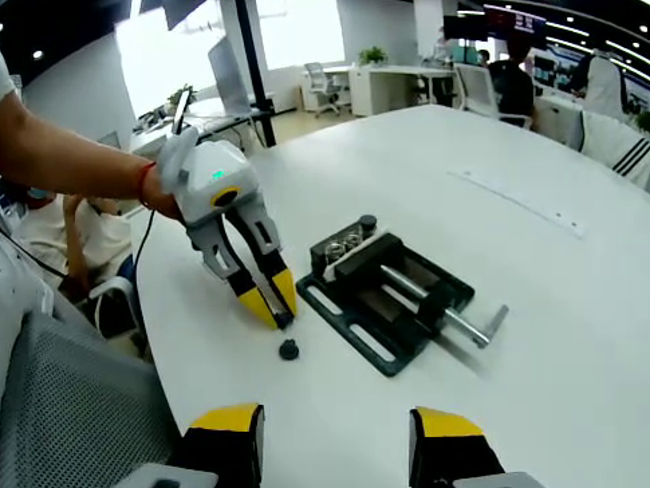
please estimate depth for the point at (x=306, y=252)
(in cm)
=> 37.2 cm
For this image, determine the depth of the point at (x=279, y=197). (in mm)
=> 509 mm
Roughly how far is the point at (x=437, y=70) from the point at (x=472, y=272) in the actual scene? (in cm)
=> 429.5 cm
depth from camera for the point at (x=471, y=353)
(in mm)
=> 225 mm
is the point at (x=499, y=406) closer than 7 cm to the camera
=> nope
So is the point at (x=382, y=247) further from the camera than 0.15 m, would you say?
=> yep
